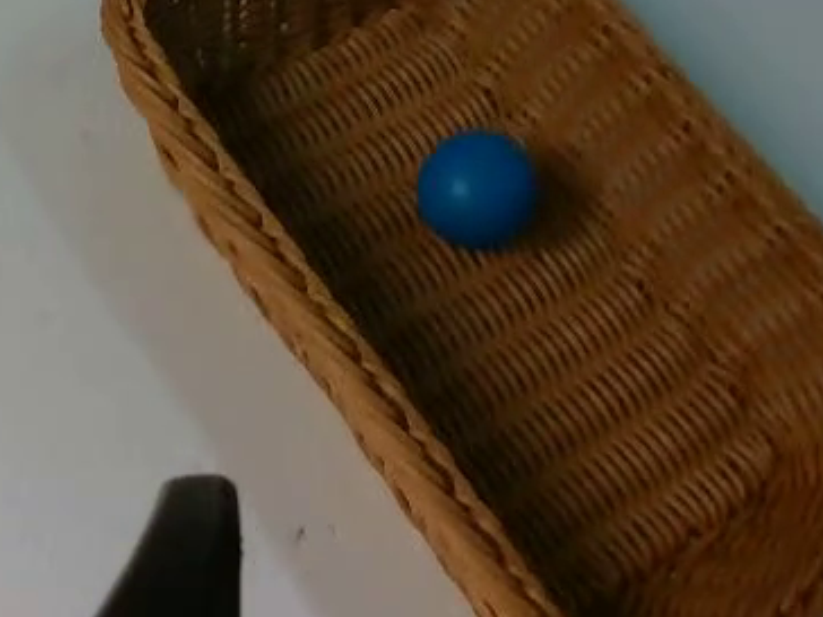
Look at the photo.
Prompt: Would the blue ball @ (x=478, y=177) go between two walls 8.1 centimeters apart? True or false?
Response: True.

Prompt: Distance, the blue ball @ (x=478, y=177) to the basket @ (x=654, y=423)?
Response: ~11.2 centimeters.

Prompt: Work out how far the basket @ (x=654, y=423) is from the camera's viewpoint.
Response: ~50.8 centimeters.

